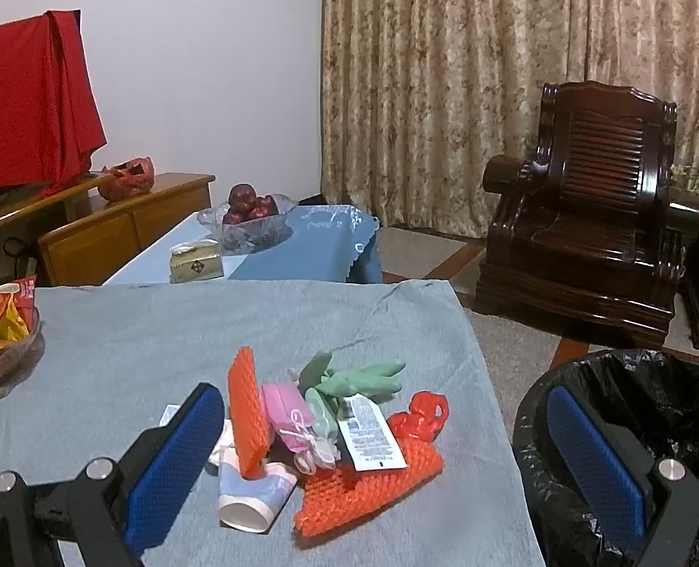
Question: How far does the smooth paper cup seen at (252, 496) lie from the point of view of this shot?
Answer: Approximately 0.30 m

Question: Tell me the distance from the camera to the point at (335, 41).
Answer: Approximately 2.38 m

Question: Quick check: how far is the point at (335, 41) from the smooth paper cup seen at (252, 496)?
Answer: Approximately 2.79 m

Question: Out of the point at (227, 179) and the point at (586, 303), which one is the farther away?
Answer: The point at (227, 179)

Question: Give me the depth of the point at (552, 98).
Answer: Approximately 1.58 m

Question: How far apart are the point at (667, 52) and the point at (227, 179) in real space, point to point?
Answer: Approximately 2.51 m

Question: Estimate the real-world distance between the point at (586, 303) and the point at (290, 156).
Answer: Approximately 2.03 m

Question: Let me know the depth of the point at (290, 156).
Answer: Approximately 2.53 m

